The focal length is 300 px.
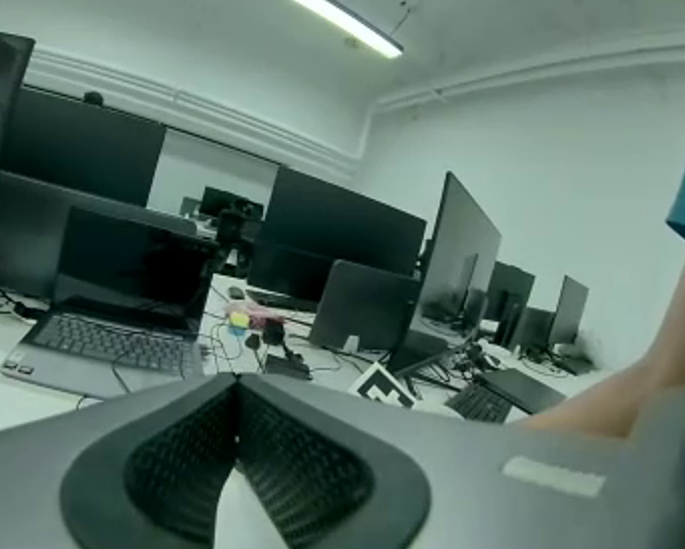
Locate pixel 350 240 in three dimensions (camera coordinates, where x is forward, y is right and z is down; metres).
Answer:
(0.980, 0.027, -0.106)

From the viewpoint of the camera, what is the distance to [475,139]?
2755 mm

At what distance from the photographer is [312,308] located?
3.750 feet

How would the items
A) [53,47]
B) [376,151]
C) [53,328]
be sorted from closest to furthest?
[53,328]
[53,47]
[376,151]

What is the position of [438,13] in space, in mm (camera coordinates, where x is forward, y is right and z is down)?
(2304, 1074, -2289)

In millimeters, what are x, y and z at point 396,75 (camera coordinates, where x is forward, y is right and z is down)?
(3411, 807, -2377)

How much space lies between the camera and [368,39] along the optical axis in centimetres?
222.1

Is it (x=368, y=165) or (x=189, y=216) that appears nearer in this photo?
(x=189, y=216)

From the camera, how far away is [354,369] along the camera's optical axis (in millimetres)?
796

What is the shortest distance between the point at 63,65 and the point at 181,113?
133.5cm

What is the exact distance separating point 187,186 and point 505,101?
3.37m

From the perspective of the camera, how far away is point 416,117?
10.823 ft

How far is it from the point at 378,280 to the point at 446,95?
9.428 feet

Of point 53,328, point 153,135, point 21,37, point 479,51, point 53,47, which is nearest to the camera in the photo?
point 21,37

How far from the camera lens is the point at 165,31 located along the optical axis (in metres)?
2.11

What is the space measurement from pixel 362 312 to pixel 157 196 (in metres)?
3.05

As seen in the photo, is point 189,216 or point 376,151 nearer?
point 189,216

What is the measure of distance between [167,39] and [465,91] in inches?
119.31

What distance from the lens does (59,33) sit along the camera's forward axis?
148.8cm

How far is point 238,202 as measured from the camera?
9.320 ft

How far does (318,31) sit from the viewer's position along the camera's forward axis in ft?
9.07

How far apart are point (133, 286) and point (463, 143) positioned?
310.3 cm

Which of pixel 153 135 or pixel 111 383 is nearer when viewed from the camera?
pixel 111 383
